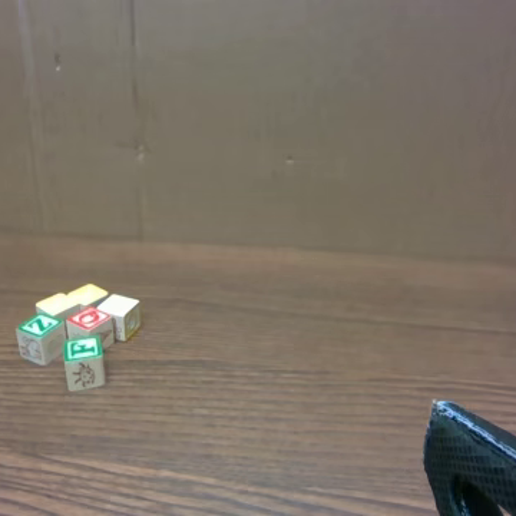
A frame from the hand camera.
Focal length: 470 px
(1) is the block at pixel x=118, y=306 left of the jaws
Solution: Yes
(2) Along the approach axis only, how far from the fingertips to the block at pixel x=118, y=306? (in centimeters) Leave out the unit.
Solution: 30.2
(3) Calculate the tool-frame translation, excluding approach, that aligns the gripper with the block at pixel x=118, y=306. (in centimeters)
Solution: 7.6 left; 15.1 down
